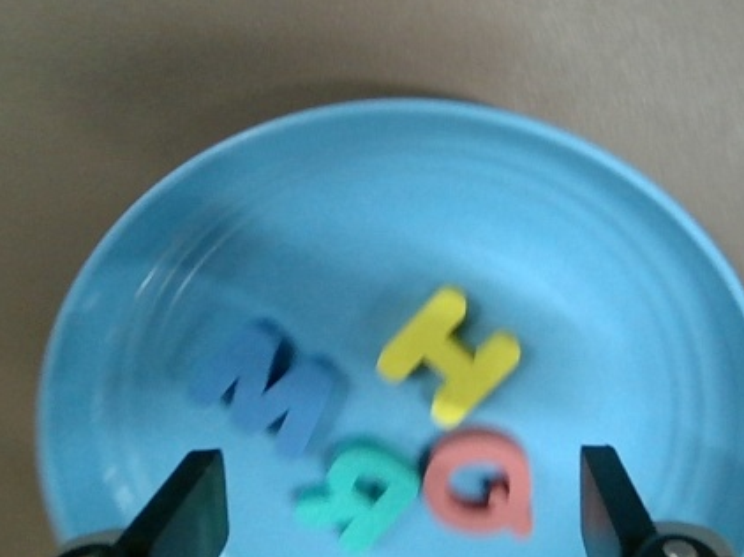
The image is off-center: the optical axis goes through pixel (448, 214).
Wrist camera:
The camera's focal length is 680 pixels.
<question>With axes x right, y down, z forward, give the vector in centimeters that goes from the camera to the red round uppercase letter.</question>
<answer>[1.7, 8.7, 19.9]</answer>
